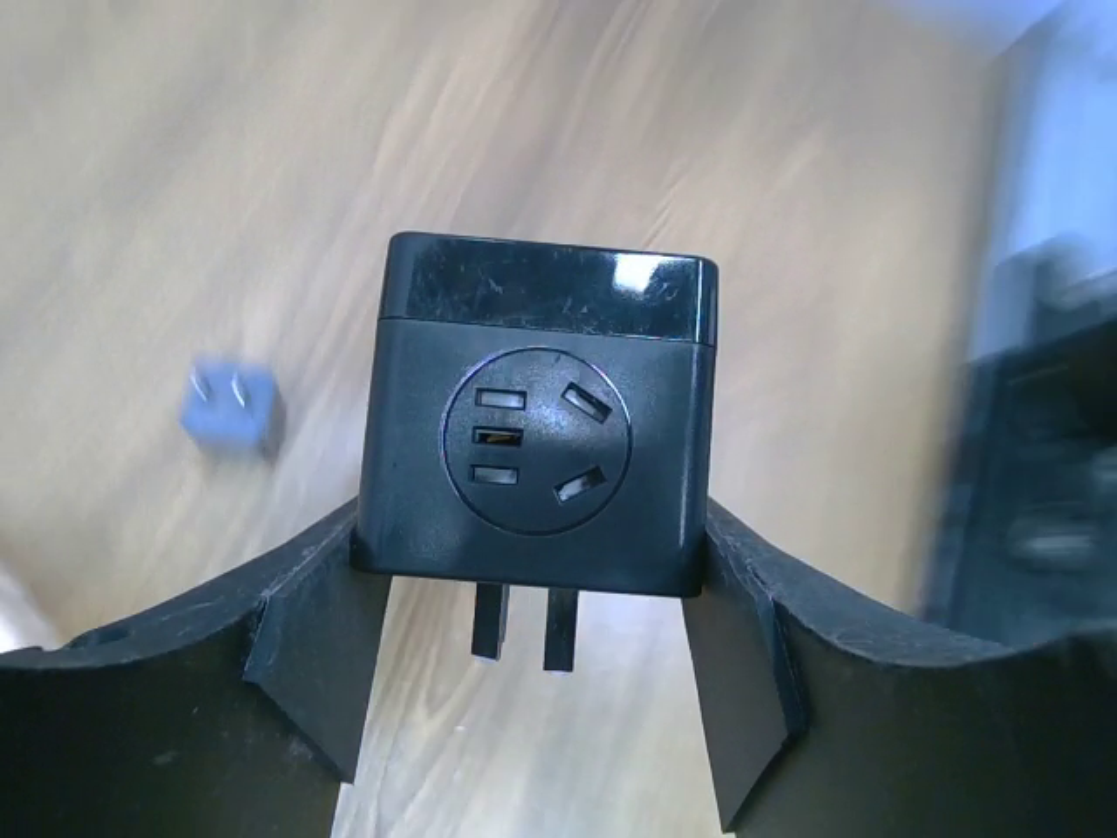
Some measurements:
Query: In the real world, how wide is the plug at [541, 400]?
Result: ~5.7 cm.
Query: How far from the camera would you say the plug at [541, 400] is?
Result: ~11.3 cm.
